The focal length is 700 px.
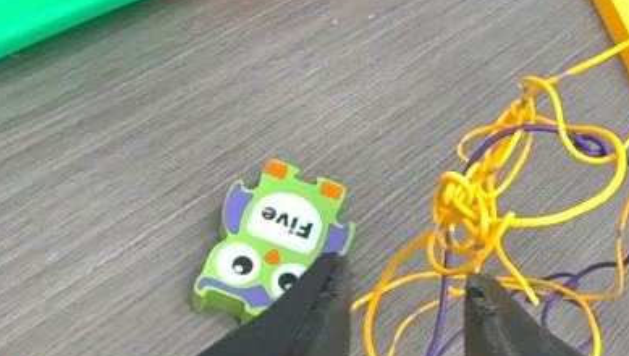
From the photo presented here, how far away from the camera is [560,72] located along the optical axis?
395mm

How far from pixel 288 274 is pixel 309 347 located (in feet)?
0.614

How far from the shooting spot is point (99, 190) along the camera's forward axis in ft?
1.011

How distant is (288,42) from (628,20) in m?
0.208

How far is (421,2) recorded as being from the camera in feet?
1.317

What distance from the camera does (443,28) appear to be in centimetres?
39.4

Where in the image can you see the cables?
[495,190]

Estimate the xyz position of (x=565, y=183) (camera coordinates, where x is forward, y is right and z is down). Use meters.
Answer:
(0.354, 0.132, 0.003)

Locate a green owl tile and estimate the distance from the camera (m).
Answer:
(274, 243), 0.289 m

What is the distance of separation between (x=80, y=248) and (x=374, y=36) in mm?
185

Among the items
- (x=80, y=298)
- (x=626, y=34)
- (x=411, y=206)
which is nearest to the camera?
(x=80, y=298)

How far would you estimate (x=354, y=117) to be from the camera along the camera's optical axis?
351 millimetres

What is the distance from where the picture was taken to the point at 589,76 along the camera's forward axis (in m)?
0.397

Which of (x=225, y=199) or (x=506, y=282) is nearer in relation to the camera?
(x=225, y=199)

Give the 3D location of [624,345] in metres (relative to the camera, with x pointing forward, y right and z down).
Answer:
(0.310, 0.147, 0.079)

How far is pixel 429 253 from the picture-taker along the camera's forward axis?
315 mm

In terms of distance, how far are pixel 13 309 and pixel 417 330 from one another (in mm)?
158

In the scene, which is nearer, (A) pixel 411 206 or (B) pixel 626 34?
(A) pixel 411 206

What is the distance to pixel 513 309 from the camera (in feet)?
0.360
